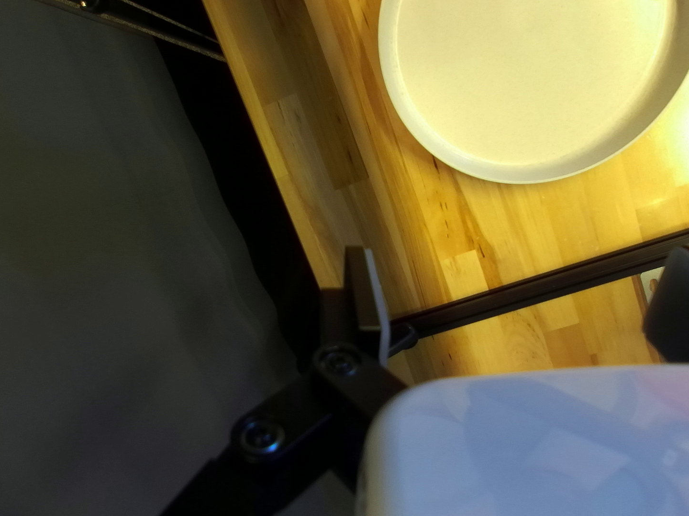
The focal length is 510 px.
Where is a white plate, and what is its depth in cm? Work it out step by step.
Pixel: (530, 83)
Edges: (388, 91), (675, 91)
Apparent size = 675 - 388 = 287 px
Physical size: about 22.5 cm
Distance from the camera = focal length * physical size / apparent size = 510 * 22.5 / 287 = 40.0 cm
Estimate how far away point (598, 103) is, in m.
0.427
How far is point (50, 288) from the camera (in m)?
0.389
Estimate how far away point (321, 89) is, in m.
0.459
